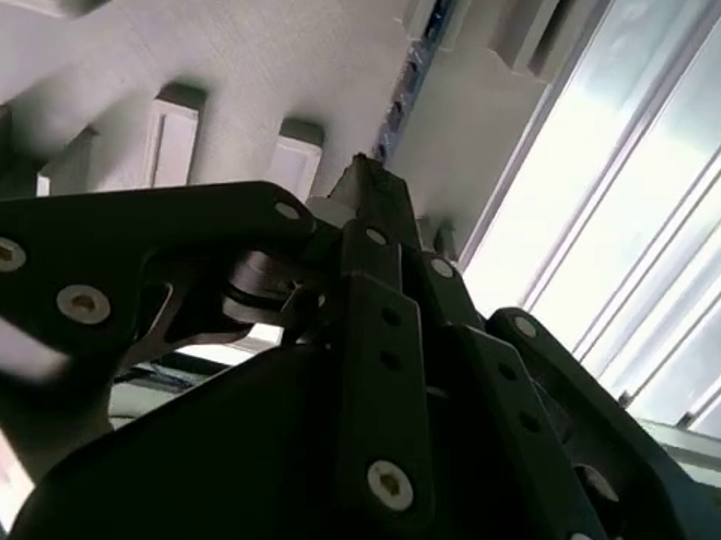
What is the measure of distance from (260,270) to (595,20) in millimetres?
169

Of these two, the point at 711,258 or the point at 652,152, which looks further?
the point at 711,258

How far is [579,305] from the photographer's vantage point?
0.29 m

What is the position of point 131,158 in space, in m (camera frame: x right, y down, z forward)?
(-0.093, -0.045, 0.233)

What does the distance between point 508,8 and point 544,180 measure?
7.4 centimetres

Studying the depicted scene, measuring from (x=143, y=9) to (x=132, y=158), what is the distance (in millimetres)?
59

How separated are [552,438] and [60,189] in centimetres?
19.2

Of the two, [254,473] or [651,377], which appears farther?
[651,377]

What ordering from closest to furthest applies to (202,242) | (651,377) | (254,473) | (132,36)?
(254,473) < (202,242) < (132,36) < (651,377)

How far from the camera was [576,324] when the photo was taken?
0.962ft

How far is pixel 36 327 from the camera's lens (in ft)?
0.22

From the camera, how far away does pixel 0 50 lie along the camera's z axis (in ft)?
0.68

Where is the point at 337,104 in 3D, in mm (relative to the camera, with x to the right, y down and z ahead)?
(-9, -63, 222)

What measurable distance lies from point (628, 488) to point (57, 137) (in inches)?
8.90

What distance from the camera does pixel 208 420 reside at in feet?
0.24

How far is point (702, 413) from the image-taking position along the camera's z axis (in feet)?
1.08

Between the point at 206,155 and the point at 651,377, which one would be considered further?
the point at 651,377

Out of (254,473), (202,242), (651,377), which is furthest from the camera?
(651,377)

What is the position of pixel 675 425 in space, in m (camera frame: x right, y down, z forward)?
(0.170, 0.084, 0.335)

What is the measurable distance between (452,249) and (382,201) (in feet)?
0.36

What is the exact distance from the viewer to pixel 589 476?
10.2 cm

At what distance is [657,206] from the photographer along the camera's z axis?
25.6 cm

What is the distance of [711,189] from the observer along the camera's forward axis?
0.25 meters
